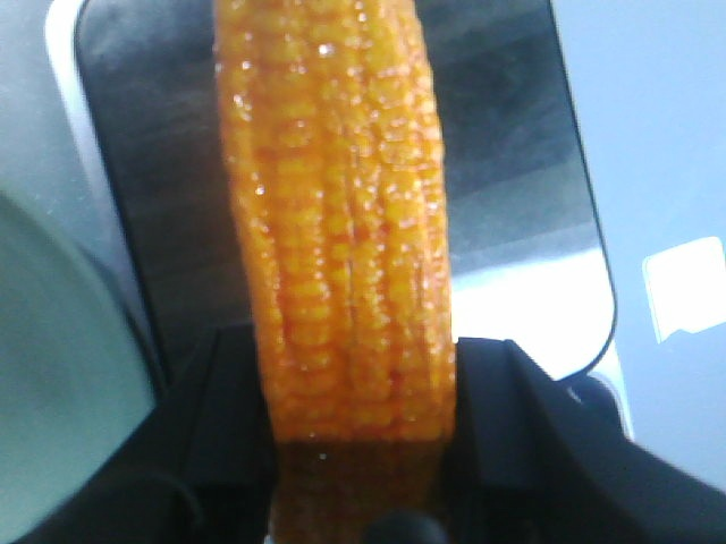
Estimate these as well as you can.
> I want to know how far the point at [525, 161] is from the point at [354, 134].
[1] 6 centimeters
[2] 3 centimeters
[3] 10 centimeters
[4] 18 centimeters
[3] 10 centimeters
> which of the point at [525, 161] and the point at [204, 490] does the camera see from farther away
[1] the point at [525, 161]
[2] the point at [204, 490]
[1] the point at [525, 161]
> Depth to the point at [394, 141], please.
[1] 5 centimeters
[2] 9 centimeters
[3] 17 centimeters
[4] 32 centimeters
[2] 9 centimeters
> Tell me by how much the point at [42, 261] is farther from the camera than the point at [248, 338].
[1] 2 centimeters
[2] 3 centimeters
[2] 3 centimeters
